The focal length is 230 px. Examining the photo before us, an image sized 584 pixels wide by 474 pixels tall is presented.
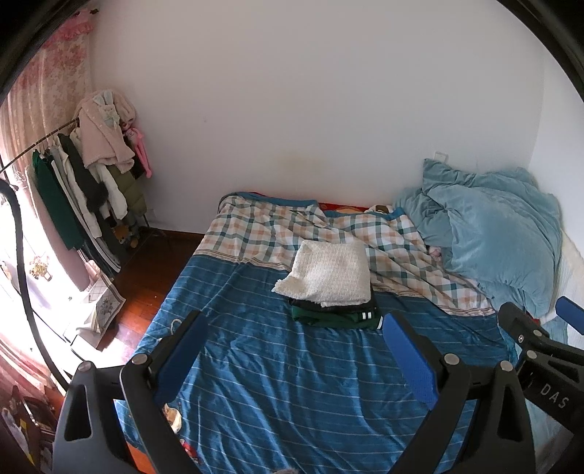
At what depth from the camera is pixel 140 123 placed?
1.242 meters

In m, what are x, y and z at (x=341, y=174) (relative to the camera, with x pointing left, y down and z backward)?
(-0.330, -0.447, -1.289)

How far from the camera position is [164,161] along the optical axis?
4.702 ft

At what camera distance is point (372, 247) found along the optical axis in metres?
1.097

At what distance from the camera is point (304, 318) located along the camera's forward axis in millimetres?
789

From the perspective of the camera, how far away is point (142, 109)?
1.167 metres

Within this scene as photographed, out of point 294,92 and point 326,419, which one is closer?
point 326,419

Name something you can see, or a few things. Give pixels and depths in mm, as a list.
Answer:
- white knit garment [329, 274]: 781 mm
- plaid quilt [285, 226]: 1214 mm
- blue striped sheet [285, 372]: 624 mm

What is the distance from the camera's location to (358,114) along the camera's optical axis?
1035 mm

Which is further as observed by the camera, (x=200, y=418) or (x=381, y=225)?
(x=381, y=225)

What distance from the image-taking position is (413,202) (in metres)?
1.125

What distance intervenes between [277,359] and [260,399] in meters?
0.149

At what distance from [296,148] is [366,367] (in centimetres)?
117.5

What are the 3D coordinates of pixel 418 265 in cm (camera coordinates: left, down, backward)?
(-65.0, 8.4, -98.0)

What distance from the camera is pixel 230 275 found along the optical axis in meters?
0.906

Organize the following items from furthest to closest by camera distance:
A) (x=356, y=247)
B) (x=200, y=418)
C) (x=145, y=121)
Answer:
1. (x=145, y=121)
2. (x=356, y=247)
3. (x=200, y=418)

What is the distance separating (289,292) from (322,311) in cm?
14.8

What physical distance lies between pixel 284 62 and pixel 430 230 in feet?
3.917
